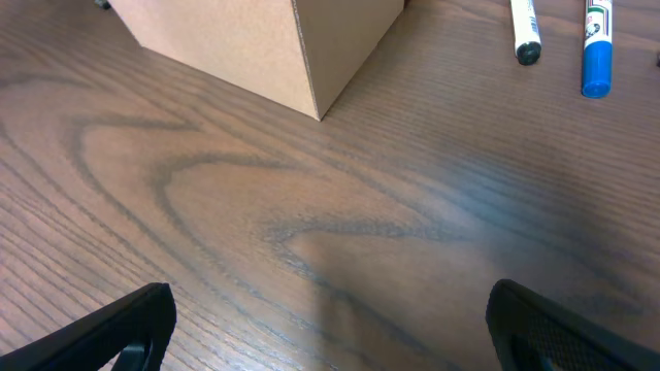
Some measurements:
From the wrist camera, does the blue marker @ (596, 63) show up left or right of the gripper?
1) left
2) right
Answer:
2) right
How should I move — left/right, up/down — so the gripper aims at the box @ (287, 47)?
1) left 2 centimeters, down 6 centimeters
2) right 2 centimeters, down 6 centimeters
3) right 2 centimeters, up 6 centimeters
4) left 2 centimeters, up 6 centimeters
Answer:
4) left 2 centimeters, up 6 centimeters
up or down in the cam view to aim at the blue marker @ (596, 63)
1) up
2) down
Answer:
1) up
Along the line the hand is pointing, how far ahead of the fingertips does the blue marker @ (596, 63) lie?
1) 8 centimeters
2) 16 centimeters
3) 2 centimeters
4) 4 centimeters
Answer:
2) 16 centimeters
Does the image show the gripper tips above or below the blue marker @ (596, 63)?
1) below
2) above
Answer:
1) below
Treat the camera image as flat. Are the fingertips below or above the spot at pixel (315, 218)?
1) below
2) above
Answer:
1) below
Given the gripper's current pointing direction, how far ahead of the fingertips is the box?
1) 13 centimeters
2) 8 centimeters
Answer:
1) 13 centimeters
